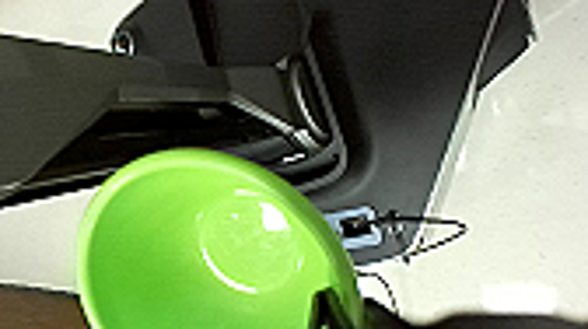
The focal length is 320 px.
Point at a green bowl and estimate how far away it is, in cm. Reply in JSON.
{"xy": [211, 246], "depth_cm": 17.5}
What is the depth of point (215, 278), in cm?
17.3
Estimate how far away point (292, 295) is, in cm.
16.3
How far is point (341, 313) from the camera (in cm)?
11.8
